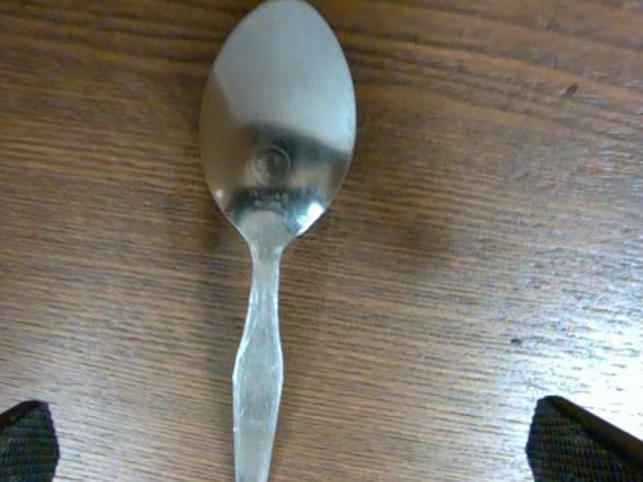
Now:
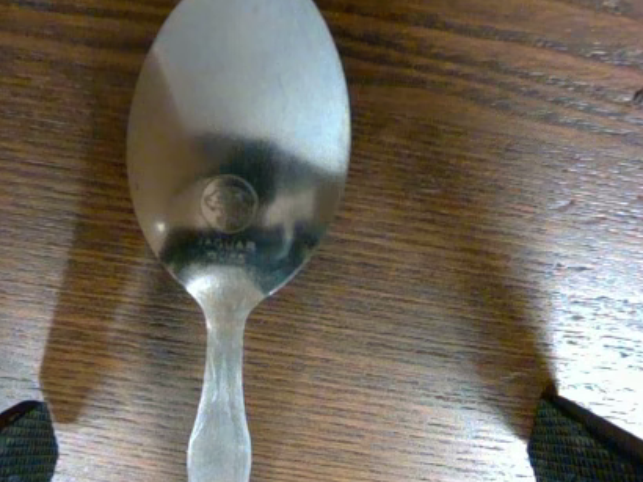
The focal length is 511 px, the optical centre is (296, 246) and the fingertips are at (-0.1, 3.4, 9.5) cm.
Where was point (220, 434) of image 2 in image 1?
[260, 352]
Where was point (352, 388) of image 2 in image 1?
[362, 326]
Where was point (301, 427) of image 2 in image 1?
[322, 360]
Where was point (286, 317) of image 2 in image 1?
[309, 266]
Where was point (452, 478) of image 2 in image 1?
[445, 406]
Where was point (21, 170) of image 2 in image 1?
[114, 151]
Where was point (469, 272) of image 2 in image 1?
[451, 227]
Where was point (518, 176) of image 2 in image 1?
[485, 151]
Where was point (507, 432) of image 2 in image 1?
[489, 365]
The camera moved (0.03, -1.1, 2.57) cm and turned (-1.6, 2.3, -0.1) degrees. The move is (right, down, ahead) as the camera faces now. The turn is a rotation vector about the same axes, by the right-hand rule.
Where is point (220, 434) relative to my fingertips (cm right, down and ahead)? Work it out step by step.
Match in image 1: (260, 352)
Lens distortion: small
Corrected for the turn = (260, 352) rotated by (1.6, -2.3, 0.1) degrees = (239, 337)
Parallax in y = 337 - 434 = -97 px
Pixels from centre = 337 - 246 = 91 px
Depth = (focal length * move down - pixels from centre * move ahead) / parallax = (511 * (-1.1) - 91 * 2.57) / (-97) = (-562.1 - 233.87) / (-97) = -795.97 / (-97) = 8.2 cm
Right of the camera = (x - centre x) * depth / focal length = (220 - 296) * 8.2 / 511 = -1.2 cm
Down from the camera = (y - centre y) * depth / focal length = (434 - 246) * 8.2 / 511 = 3.0 cm
From the fingertips = (right, down, depth) - fingertips = (-1.2, 3.0, 8.2) - (-0.1, 3.4, 9.5) = (-1.1, -0.4, -1.3) cm
Between the fingers? yes
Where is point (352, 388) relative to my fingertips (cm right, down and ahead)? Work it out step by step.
Match in image 1: (362, 326)
Lens distortion: small
Corrected for the turn = (362, 326) rotated by (1.6, -2.3, 0.1) degrees = (341, 311)
Parallax in y = 311 - 388 = -77 px
Pixels from centre = 311 - 246 = 65 px
Depth = (focal length * move down - pixels from centre * move ahead) / parallax = (511 * (-1.1) - 65 * 2.57) / (-77) = (-562.1 - 167.05) / (-77) = -729.15 / (-77) = 9.5 cm
Right of the camera = (x - centre x) * depth / focal length = (352 - 296) * 9.5 / 511 = 1.0 cm
Down from the camera = (y - centre y) * depth / focal length = (388 - 246) * 9.5 / 511 = 2.6 cm
From the fingertips = (right, down, depth) - fingertips = (1.0, 2.6, 9.5) - (-0.1, 3.4, 9.5) = (1.1, -0.8, 0.0) cm
Between the fingers? yes
